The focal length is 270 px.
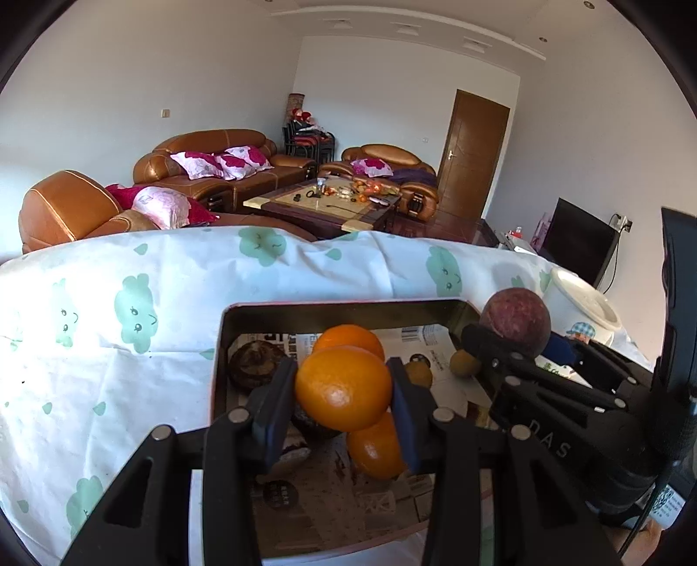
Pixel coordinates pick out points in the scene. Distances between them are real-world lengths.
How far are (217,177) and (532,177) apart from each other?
339.7 cm

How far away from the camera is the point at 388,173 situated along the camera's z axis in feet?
10.228

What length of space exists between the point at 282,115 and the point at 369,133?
1.437 m

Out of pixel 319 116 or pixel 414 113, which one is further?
pixel 319 116

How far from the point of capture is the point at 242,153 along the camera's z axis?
239.3 centimetres

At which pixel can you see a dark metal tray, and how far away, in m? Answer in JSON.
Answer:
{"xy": [220, 348], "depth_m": 0.138}

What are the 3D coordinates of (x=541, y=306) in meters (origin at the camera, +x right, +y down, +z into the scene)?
(0.120, 0.005, 0.126)

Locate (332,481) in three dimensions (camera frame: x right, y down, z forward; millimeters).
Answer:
(-4, 103, 124)

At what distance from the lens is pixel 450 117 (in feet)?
10.299

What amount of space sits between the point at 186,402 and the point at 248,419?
11.0 cm

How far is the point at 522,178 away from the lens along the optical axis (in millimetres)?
2598

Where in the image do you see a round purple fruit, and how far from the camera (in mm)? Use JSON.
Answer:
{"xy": [516, 322], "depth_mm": 124}

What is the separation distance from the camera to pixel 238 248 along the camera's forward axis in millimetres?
201

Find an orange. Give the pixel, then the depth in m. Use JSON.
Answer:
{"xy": [343, 388], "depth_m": 0.093}

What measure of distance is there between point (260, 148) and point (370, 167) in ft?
4.735

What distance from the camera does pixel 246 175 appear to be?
2229 mm

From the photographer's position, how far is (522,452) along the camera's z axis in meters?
0.053

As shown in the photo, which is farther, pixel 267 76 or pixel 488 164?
pixel 488 164

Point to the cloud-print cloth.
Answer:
[109, 305]

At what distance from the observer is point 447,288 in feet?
0.806

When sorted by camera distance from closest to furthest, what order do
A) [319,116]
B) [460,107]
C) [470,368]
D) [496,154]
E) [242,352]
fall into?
1. [242,352]
2. [470,368]
3. [460,107]
4. [496,154]
5. [319,116]
